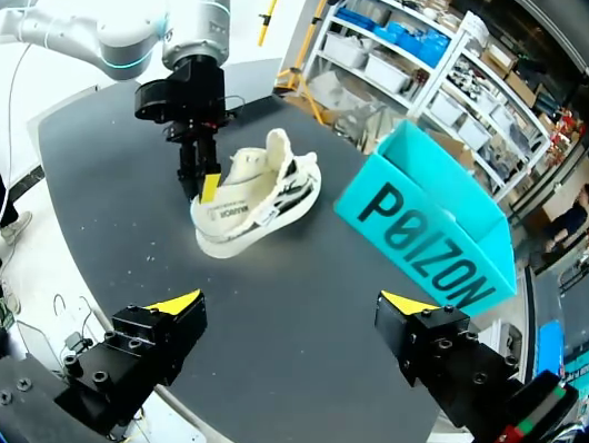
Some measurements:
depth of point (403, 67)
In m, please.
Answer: 1.69 metres.
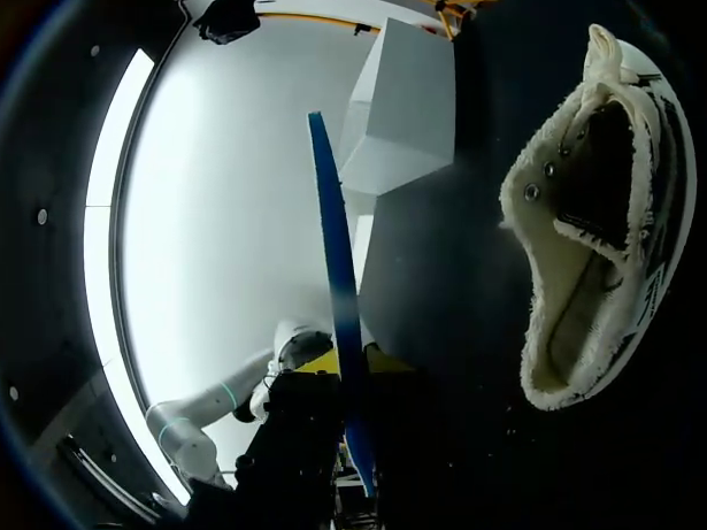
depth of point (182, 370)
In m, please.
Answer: 1.50 metres.
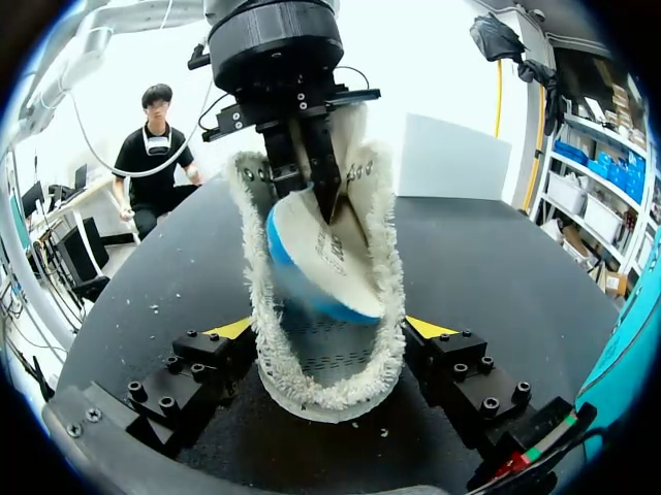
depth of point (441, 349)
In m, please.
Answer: 0.07 metres.
